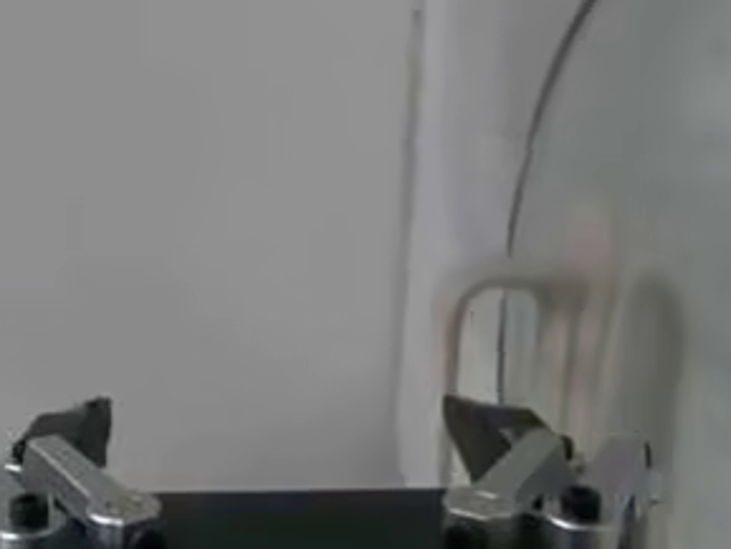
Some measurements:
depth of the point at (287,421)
27.1 inches

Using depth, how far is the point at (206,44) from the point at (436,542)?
20.1 inches

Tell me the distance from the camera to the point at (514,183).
16.0 inches

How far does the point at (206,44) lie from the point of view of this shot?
23.8 inches

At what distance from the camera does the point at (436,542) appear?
6.4 inches

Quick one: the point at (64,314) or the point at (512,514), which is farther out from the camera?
the point at (64,314)

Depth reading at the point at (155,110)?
24.0 inches

